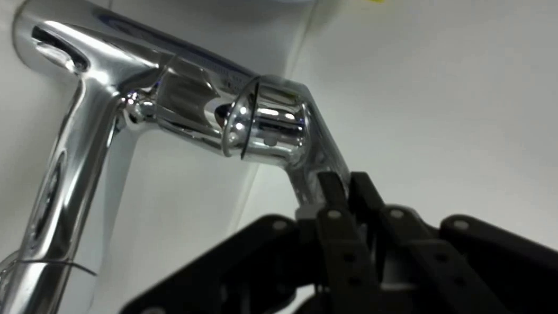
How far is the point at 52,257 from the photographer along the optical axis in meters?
0.179

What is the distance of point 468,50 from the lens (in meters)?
0.249

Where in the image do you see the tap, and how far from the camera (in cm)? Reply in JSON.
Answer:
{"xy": [183, 96], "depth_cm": 21.8}

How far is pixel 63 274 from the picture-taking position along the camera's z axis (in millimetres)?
175

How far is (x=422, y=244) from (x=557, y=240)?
0.706 feet

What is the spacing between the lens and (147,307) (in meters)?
0.085

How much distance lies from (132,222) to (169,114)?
0.158 m

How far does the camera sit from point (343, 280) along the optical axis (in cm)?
8.9

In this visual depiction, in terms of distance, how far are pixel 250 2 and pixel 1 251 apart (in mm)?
273

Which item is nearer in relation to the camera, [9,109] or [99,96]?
[99,96]

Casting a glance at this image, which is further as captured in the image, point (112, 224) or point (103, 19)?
point (103, 19)

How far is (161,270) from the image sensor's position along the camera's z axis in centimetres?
34.6

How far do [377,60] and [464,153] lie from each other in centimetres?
8.6

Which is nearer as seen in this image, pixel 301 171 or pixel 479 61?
pixel 301 171

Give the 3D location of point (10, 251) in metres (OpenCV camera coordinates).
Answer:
(-0.218, 0.077, 0.312)

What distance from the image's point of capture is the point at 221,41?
0.922ft

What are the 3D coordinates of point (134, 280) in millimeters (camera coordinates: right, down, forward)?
(-134, 115, 358)

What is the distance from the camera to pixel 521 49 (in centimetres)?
24.0
